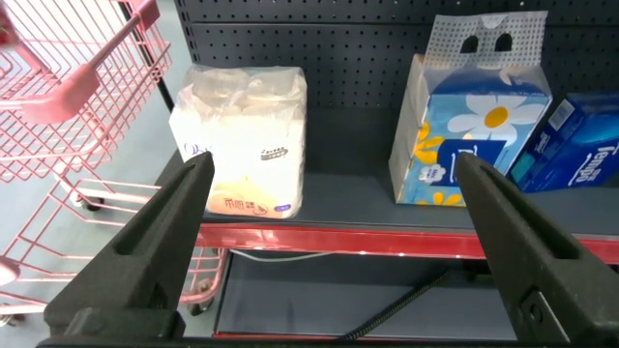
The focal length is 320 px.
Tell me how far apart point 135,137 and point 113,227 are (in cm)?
45.4

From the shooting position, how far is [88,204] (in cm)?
113.8

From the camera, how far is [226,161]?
40.6cm

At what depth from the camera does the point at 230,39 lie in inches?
23.00

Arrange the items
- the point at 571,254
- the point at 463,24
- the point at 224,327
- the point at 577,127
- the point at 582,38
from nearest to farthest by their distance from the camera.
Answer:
the point at 571,254 < the point at 463,24 < the point at 577,127 < the point at 582,38 < the point at 224,327

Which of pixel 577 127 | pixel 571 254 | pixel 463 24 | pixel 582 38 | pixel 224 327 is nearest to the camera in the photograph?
pixel 571 254

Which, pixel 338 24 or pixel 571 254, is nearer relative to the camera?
pixel 571 254

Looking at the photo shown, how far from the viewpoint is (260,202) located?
0.45 meters

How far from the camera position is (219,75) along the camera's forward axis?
456 mm

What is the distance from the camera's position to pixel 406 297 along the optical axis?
0.82 m

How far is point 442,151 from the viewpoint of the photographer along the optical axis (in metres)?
0.41

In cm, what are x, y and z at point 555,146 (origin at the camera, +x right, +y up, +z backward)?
(35.1, 4.0, -44.9)

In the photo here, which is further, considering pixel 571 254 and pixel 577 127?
pixel 577 127

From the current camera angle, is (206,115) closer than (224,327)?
Yes

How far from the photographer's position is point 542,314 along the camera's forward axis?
7.7 cm

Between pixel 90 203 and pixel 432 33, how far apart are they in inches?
47.50

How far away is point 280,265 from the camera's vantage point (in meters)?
0.89

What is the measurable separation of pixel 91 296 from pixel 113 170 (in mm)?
1413

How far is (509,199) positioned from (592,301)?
4.1cm

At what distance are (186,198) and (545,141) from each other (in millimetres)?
533

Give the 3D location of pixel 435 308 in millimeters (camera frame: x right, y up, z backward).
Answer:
(329, -347, -821)

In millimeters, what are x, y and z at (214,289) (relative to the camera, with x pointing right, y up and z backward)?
(-248, -302, -835)

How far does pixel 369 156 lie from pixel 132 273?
524 mm
